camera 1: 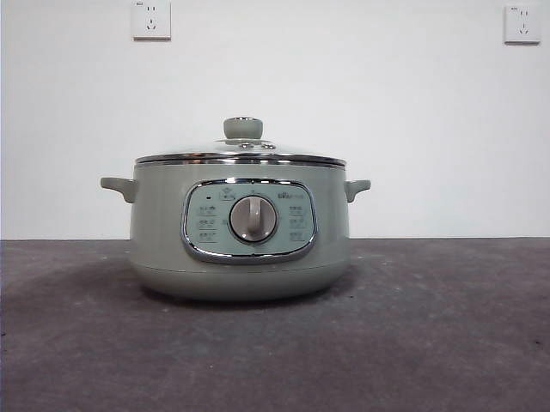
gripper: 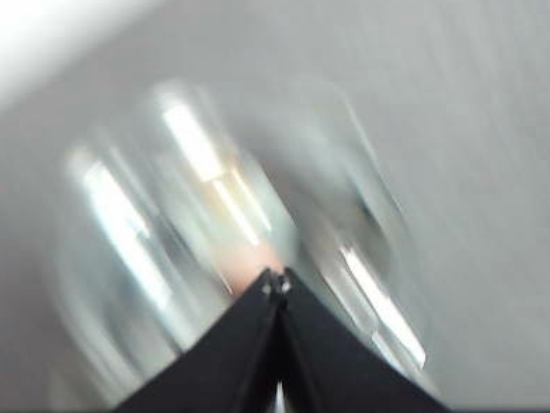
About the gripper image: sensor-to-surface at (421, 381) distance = 20.7 in.
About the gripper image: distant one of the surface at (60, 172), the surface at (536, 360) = The surface at (60, 172).
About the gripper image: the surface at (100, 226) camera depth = 18.6 in.
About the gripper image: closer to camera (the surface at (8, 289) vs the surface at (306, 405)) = The surface at (306, 405).
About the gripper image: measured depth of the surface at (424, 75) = 29.6 in.
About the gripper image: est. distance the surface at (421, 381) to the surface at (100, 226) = 11.1 in.
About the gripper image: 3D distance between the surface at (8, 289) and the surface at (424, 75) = 20.0 in.
